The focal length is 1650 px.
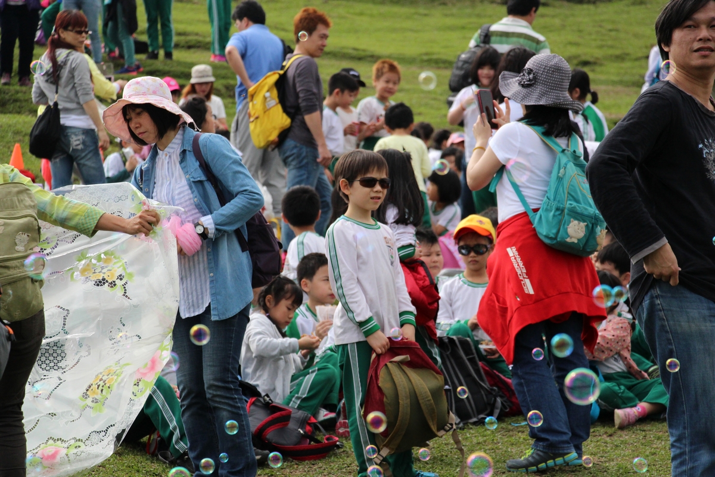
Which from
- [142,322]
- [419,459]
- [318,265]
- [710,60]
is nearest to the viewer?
[710,60]

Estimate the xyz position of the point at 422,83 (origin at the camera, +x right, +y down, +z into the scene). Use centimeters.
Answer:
(53, -127, 1358)

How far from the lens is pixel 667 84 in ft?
17.0

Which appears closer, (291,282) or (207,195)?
(207,195)

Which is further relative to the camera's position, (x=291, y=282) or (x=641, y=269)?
(x=291, y=282)

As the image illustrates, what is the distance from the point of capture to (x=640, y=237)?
4.85m

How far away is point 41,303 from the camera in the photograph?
232 inches

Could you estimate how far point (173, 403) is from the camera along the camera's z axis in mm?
8219

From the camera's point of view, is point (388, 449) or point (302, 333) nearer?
point (388, 449)

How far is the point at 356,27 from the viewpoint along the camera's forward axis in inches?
2287

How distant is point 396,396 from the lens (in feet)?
22.1

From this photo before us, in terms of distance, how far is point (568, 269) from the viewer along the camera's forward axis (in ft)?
24.3

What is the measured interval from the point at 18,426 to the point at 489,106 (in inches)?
129

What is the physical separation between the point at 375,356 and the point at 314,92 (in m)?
6.11

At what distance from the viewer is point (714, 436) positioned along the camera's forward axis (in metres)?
4.73

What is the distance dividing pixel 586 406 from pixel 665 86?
2842 mm

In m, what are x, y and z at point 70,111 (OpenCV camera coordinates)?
(-2.27, -1.00, 13.04)

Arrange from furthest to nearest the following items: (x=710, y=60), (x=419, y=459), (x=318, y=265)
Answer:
(x=318, y=265), (x=419, y=459), (x=710, y=60)

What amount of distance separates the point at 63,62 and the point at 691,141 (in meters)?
8.40

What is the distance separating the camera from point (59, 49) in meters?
12.6

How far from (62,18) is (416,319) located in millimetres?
5418

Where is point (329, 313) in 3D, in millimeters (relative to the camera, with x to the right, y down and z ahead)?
(-167, 450, 9937)

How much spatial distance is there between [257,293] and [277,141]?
359cm
